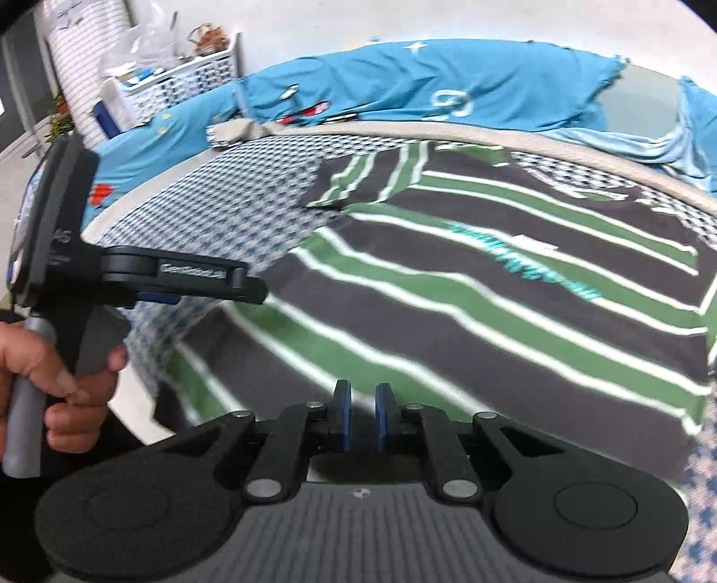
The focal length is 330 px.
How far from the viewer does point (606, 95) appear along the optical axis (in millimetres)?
297

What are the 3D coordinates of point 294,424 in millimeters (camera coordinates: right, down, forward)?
(-17, 29, 83)

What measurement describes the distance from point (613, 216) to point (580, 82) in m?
0.237

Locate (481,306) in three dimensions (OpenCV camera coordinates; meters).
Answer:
(0.084, -0.004, 0.223)

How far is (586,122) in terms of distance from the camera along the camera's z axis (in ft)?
1.105

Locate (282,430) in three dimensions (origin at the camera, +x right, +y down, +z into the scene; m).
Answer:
(-0.020, 0.030, 0.079)

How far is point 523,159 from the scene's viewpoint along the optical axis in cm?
37.9

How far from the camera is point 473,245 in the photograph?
27.2 centimetres

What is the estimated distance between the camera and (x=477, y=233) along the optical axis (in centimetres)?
27.6

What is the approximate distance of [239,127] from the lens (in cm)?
70.3

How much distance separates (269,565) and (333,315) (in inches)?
8.43

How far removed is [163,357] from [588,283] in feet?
1.238

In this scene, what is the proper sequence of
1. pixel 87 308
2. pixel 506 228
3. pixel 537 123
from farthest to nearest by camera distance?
pixel 537 123 → pixel 506 228 → pixel 87 308

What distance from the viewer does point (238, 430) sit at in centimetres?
7.8

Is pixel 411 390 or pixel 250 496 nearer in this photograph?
pixel 250 496

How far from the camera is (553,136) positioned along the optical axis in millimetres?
372

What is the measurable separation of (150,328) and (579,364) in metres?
0.385

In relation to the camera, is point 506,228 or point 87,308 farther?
point 506,228

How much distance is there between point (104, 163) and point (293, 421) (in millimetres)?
773

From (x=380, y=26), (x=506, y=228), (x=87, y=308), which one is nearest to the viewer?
(x=87, y=308)

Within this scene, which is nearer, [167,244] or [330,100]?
[167,244]

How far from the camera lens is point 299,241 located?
352mm

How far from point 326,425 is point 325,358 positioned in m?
0.130
